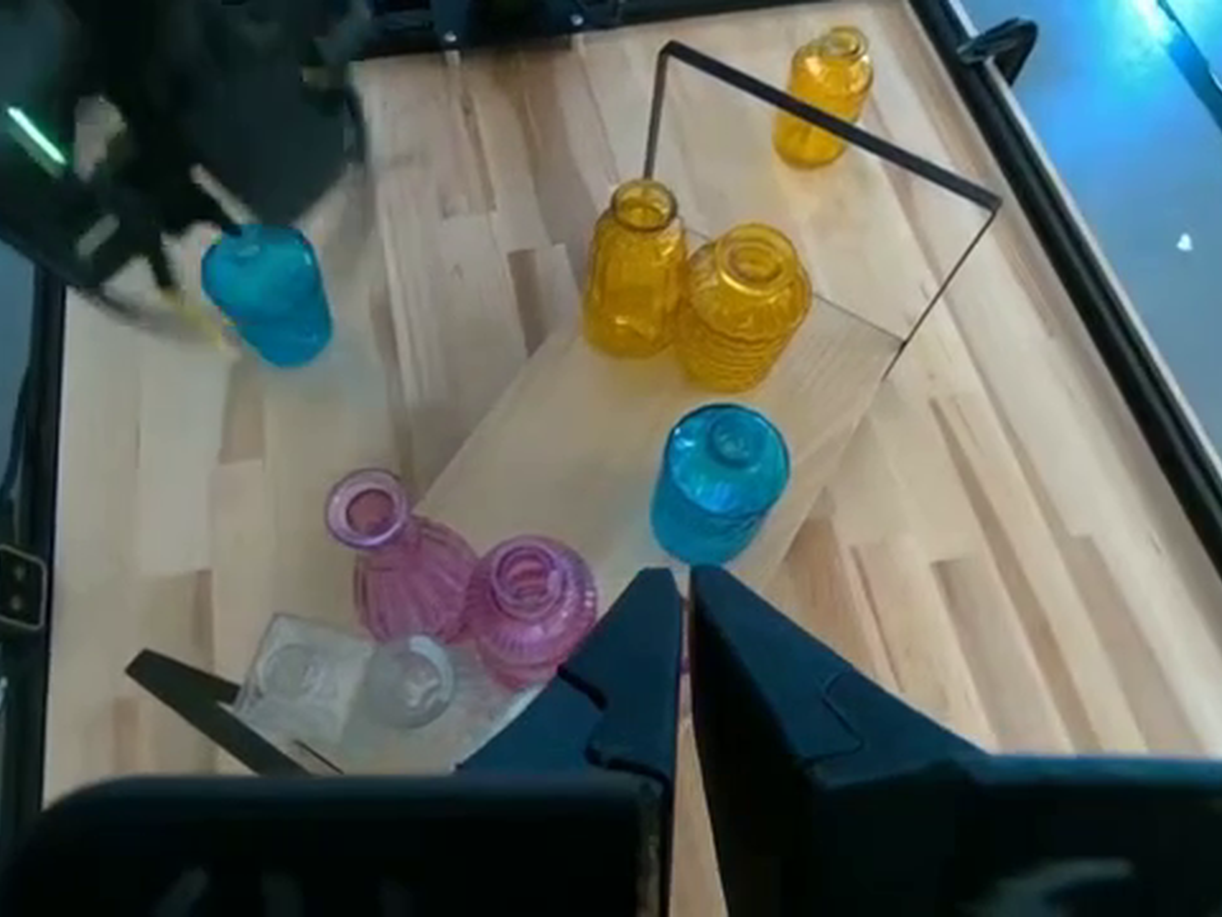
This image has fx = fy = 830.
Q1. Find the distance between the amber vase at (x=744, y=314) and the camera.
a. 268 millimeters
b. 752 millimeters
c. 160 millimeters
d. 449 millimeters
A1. d

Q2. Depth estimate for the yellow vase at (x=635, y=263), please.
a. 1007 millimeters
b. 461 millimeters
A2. b

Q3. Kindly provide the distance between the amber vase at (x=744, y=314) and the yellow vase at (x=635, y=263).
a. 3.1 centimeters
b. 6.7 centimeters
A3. b

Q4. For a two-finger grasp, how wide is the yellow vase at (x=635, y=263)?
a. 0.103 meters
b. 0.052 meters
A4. b

